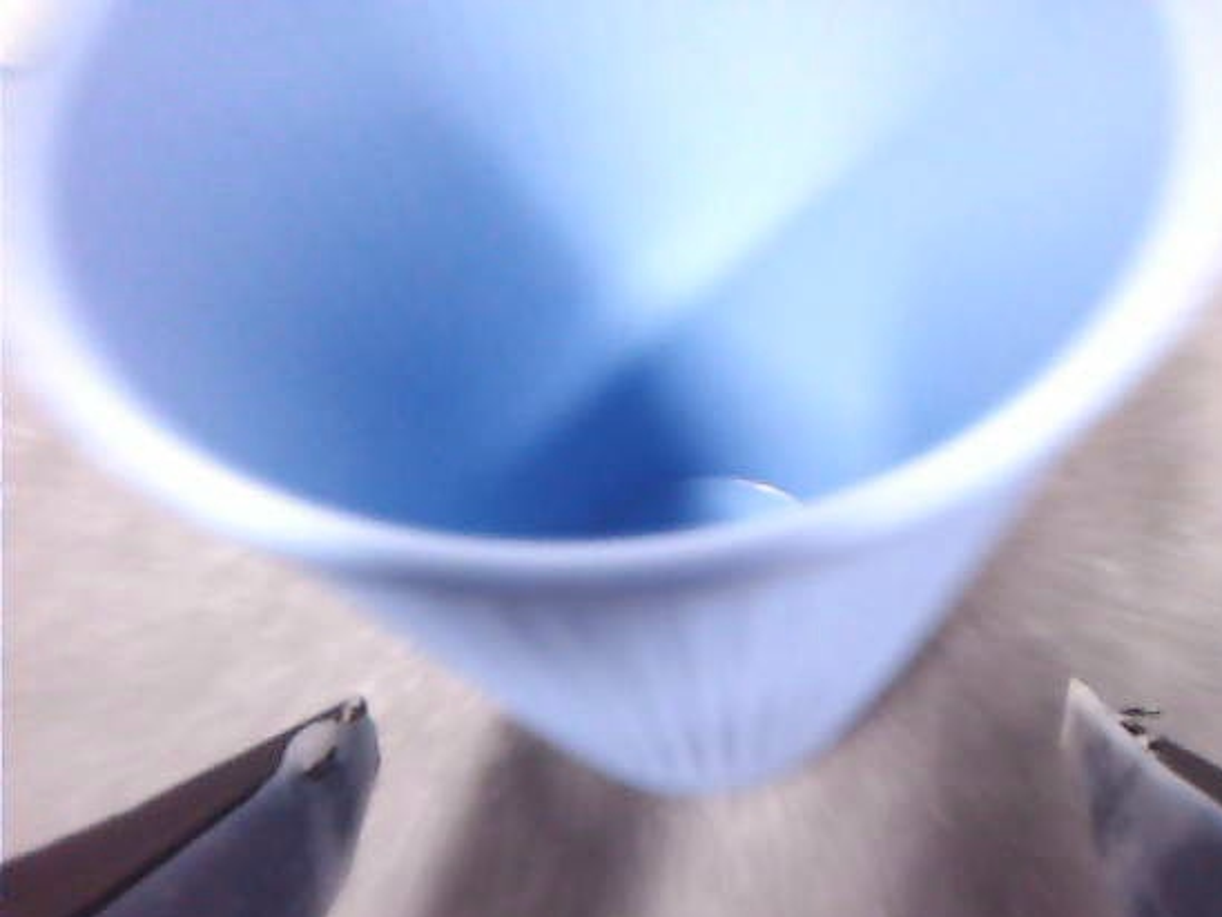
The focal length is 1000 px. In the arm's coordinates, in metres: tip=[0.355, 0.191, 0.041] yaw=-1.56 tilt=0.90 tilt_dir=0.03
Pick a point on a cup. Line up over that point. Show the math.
Cup: at (670, 445)
Where the gripper would land: (730, 744)
Offset right in the image ≈ -0.009 m
Offset up in the image ≈ 0.050 m
Image right, in the arm's axes = (cos(yaw), sin(yaw)) = (cos(-1.56), sin(-1.56)) = (0.011, -1.000)
Image up, in the arm's axes = (-sin(yaw), cos(yaw)) = (1.000, 0.011)
Move = offset right * image right + offset up * image up = -0.009 * (0.011, -1.000) + 0.050 * (1.000, 0.011) = (0.050, 0.010) m
Goal = tip + move = (0.355, 0.191) + (0.050, 0.010) = (0.405, 0.201) m
Length of the move = sqrt(0.050^2 + 0.010^2) = 0.051 m
Lined up before the move (within 0.02 m)? 0.051 >= 0.02, so no
